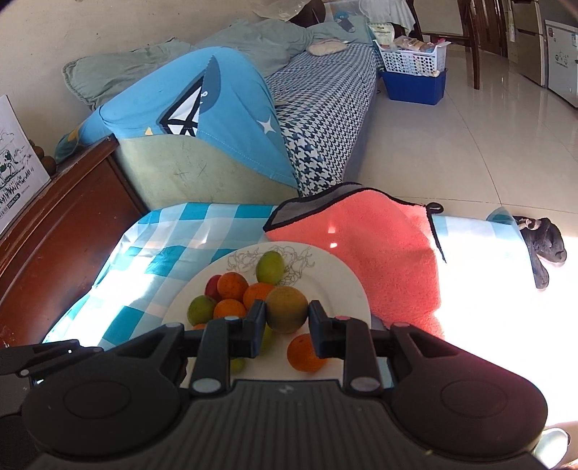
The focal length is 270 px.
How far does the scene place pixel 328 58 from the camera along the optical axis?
109.8 centimetres

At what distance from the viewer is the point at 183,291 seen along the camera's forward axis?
11.21 inches

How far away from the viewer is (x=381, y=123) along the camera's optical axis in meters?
1.233

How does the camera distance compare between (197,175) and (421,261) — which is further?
(197,175)

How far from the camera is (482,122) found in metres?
1.033

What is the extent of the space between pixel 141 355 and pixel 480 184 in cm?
102.4

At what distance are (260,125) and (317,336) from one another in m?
0.289

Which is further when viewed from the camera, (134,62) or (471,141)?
(471,141)

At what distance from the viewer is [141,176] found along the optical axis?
17.44 inches

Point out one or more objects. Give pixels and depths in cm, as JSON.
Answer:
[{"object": "green fruit", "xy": [287, 309], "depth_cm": 13.8}]

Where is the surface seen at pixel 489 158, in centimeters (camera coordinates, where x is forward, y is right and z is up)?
(82.7, 83.6, 34.5)

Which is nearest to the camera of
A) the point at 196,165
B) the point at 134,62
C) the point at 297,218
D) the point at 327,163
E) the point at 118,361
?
the point at 118,361

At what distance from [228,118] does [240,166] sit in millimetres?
71

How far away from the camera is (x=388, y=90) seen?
4.580 feet

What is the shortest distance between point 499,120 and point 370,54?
83.3 cm

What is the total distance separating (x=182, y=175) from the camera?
411mm

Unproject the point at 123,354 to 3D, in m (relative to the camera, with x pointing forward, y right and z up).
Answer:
(0.066, -0.049, -0.034)

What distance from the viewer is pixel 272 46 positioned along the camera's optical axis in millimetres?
1129
